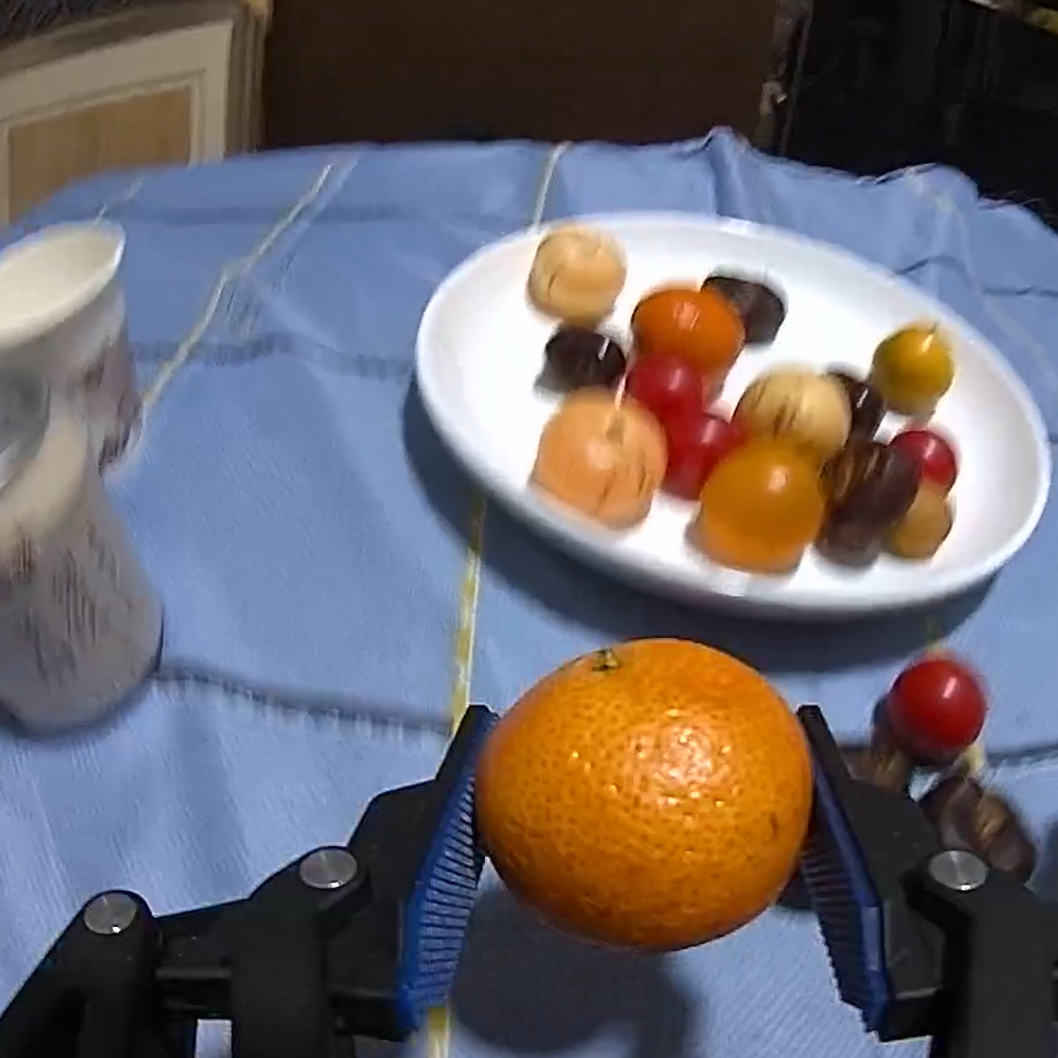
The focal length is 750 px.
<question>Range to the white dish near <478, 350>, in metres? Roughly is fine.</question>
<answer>roughly 0.29 m</answer>
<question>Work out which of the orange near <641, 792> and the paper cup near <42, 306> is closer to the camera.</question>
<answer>the orange</answer>
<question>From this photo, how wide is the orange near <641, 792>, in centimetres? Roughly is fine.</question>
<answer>roughly 5 cm</answer>
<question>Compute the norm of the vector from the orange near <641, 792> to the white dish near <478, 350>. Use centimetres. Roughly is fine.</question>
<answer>roughly 24 cm</answer>
